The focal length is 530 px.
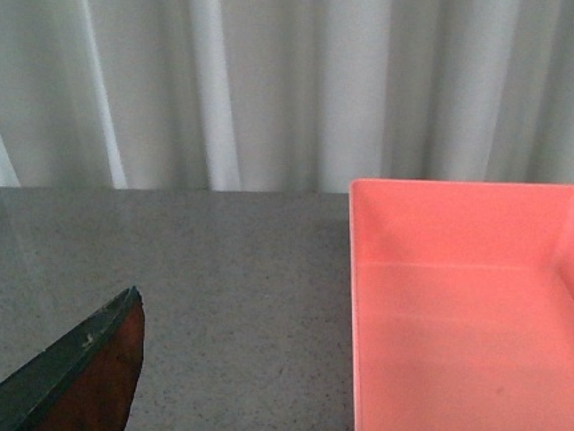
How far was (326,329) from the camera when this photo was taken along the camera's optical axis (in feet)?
1.701

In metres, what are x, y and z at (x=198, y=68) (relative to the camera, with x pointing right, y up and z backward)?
(-0.113, 0.188, -0.673)

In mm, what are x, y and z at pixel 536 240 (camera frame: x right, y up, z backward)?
(271, -27, -564)

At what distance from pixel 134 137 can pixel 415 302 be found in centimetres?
42.9

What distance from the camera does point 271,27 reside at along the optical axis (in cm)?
63.4

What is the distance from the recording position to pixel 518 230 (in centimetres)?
56.0

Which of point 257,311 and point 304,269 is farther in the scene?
point 304,269

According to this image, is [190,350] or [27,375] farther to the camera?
[190,350]

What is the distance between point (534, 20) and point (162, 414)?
576mm

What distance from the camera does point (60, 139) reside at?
76.2 centimetres

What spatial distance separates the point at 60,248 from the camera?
2.118ft

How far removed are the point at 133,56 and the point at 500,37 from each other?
1.461 ft

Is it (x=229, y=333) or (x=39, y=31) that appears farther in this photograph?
(x=39, y=31)

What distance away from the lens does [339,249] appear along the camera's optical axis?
0.632 meters

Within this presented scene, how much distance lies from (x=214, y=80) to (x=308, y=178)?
197 millimetres

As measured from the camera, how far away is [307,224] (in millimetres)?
683

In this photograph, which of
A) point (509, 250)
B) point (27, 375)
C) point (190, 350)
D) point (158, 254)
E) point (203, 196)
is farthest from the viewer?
point (203, 196)

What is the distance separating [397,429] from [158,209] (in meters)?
0.432

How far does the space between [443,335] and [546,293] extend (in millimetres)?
138

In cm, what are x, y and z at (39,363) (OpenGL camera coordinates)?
(-3.6, -2.1, -7.9)

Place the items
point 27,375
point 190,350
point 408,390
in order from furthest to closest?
point 190,350
point 408,390
point 27,375

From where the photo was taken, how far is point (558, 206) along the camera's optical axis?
1.769 ft

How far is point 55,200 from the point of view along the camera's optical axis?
0.742 meters
